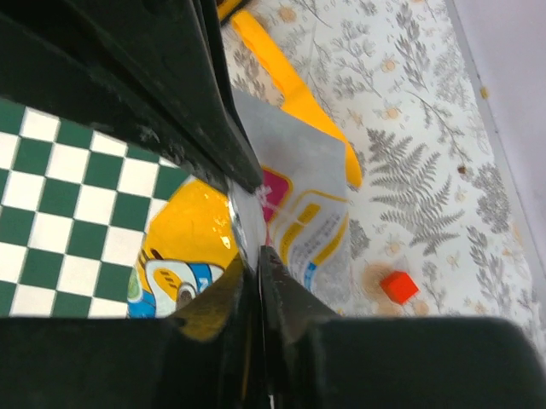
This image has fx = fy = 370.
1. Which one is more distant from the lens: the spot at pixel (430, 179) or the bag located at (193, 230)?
the spot at pixel (430, 179)
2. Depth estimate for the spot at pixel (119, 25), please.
about 68 millimeters
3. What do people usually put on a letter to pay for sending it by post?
A postage stamp
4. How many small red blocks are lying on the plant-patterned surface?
One
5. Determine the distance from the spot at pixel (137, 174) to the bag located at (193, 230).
about 233 millimeters
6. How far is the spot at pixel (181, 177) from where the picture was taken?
about 394 millimeters
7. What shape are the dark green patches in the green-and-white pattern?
Square
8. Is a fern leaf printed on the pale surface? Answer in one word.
Yes
